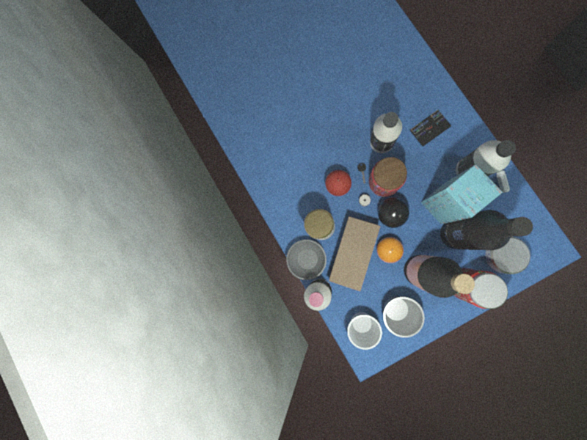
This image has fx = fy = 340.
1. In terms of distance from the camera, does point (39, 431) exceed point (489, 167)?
No
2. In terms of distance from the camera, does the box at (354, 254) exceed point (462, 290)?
Yes
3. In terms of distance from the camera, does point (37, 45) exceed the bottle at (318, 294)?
Yes
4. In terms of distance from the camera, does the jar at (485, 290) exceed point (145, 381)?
Yes
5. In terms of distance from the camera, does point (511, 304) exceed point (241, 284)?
Yes
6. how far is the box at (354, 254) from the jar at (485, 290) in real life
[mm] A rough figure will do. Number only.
271
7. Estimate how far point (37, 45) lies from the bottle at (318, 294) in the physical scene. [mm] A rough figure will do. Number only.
890
